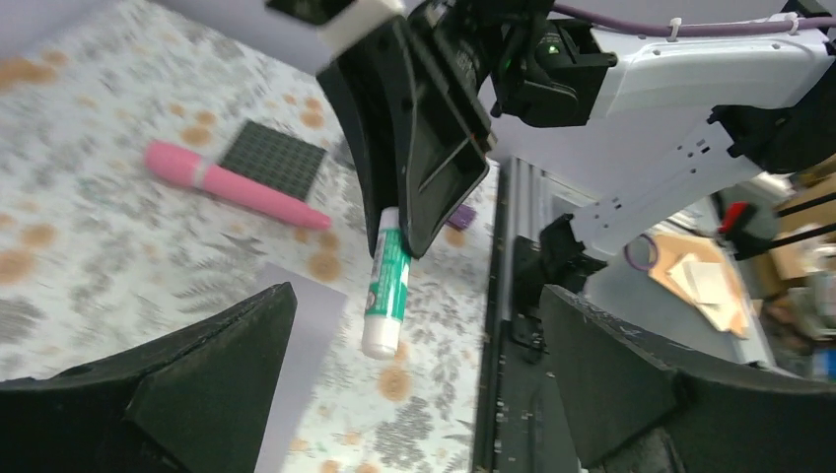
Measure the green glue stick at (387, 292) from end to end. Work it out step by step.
Real span ≈ 7.2 cm
Endpoints: (377, 359), (399, 219)
Span in the image = sqrt((399 - 377)^2 + (359 - 219)^2) = 142 px
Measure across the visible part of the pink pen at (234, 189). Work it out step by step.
Real span ≈ 22.9 cm
Endpoints: (146, 151), (324, 228)
Span in the image = sqrt((324 - 146)^2 + (228 - 151)^2) = 194 px
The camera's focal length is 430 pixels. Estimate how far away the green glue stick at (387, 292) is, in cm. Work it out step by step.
Depth = focal length * real span / span in the image = 430 * 7.2 / 142 = 21.8 cm
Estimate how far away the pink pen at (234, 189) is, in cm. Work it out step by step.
Depth = focal length * real span / span in the image = 430 * 22.9 / 194 = 50.8 cm
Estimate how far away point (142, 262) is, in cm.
46.6
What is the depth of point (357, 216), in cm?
62.2
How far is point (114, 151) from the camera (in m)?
0.53
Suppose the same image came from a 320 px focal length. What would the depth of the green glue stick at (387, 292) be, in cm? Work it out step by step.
Depth = focal length * real span / span in the image = 320 * 7.2 / 142 = 16.2 cm
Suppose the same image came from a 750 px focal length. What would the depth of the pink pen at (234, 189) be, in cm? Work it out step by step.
Depth = focal length * real span / span in the image = 750 * 22.9 / 194 = 88.5 cm
